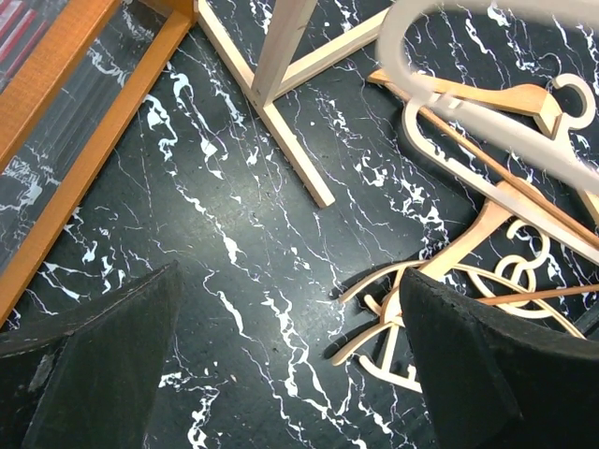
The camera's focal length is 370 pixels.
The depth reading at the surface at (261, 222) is 0.399 metres.
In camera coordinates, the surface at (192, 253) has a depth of 0.379 metres.
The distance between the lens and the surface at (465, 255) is 0.460 metres.
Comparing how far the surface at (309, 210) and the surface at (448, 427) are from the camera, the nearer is the surface at (448, 427).
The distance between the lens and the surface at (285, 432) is 0.389 metres.
